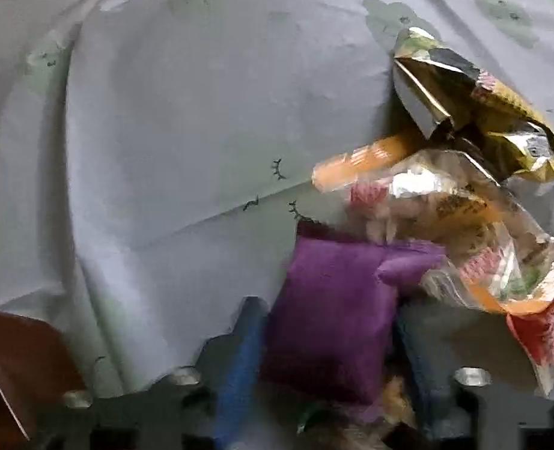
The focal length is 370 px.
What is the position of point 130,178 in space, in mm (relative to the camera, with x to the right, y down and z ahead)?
(-69, -21, 162)

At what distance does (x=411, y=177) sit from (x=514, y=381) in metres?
0.10

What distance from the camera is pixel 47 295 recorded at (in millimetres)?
147

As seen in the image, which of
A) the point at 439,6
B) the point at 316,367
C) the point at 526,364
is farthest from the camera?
the point at 439,6

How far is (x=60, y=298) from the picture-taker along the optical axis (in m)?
0.15

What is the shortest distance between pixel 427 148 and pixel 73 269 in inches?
6.40

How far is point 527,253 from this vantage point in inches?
4.70

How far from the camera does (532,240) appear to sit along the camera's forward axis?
12.0 cm

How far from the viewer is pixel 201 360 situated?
3.52 inches

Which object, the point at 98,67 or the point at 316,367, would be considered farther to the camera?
the point at 98,67

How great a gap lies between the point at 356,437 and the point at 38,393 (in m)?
0.11

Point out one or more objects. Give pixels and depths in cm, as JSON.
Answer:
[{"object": "purple packet", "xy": [335, 317], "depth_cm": 10.6}]

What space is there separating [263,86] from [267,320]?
0.12 m

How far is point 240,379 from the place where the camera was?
0.09 meters

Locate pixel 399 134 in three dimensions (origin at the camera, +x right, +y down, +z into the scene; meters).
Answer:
(0.057, -0.042, 0.163)

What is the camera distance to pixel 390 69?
0.18 meters

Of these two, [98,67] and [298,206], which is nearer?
[298,206]

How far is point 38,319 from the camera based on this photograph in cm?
14.3
